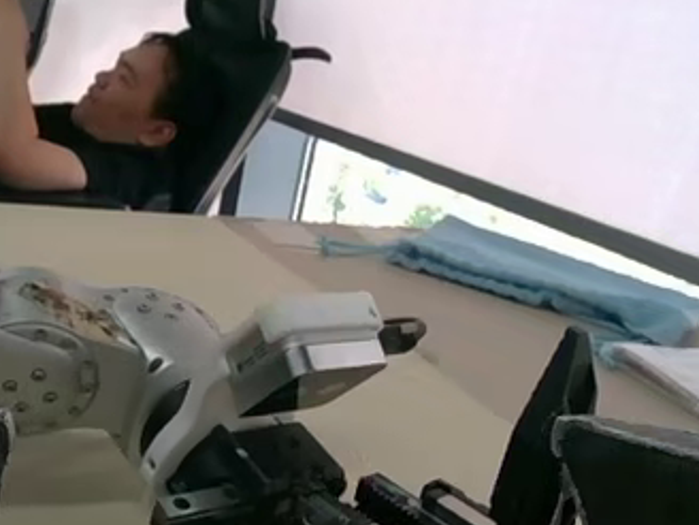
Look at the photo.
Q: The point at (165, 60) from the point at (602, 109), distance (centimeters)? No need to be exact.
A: 66 cm
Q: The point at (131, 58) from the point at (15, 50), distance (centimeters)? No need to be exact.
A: 24 cm
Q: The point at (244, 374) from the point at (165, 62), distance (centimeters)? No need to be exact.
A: 118 cm
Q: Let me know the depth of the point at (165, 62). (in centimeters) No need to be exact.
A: 136 cm
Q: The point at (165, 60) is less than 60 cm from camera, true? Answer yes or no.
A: no
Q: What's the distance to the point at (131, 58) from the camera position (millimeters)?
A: 1356 mm
